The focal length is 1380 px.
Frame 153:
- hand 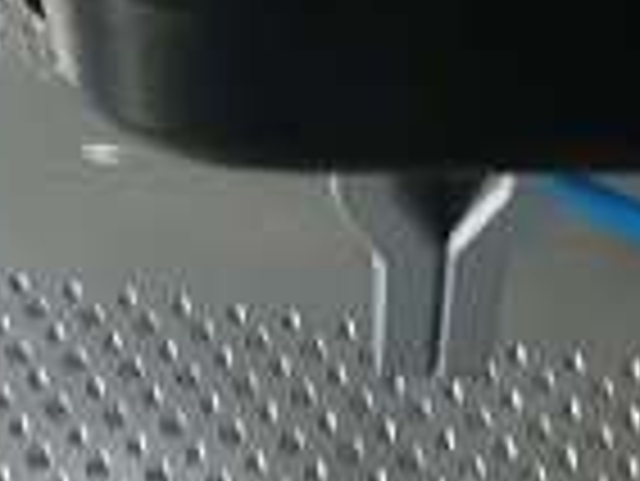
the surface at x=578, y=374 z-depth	0.470 m
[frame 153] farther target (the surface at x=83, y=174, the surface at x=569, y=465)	the surface at x=83, y=174
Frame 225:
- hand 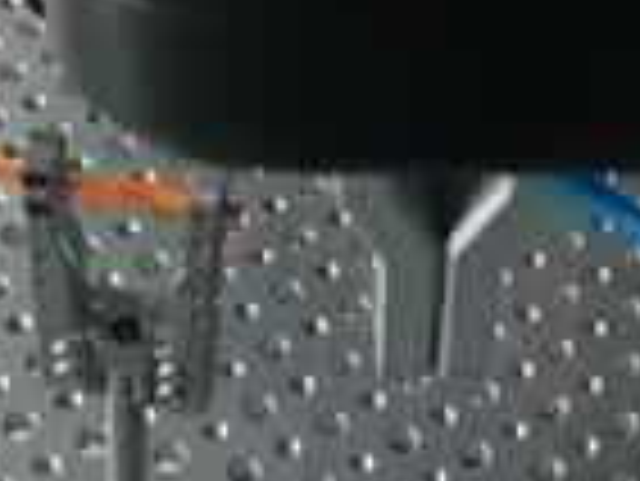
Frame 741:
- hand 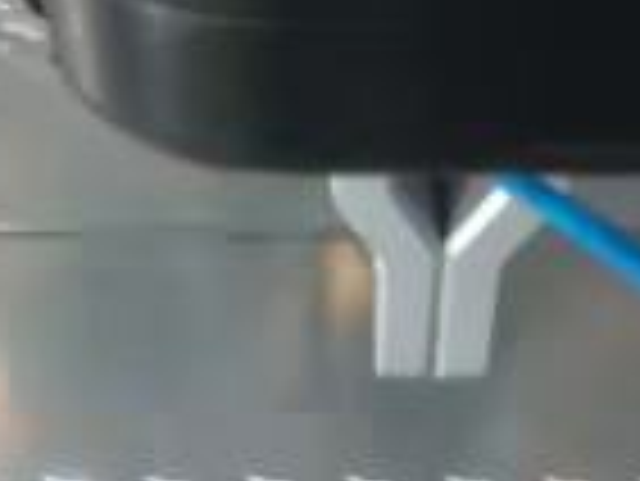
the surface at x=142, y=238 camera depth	0.315 m
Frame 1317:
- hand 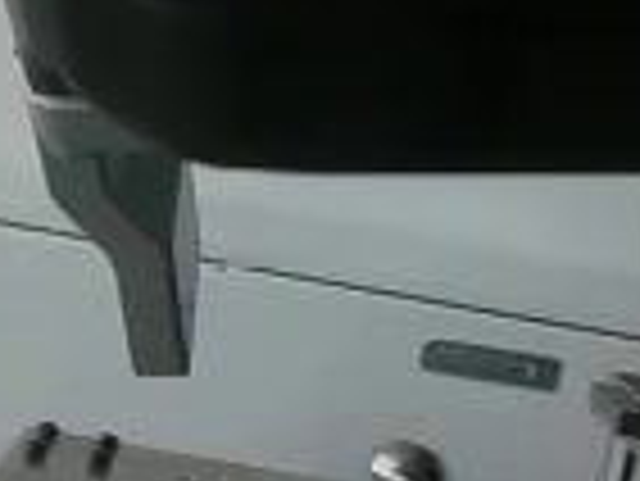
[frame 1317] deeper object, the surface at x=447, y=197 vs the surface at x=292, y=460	the surface at x=447, y=197
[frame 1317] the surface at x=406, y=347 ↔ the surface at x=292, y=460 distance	0.136 m
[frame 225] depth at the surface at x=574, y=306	0.403 m
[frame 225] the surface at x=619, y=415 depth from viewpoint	0.384 m
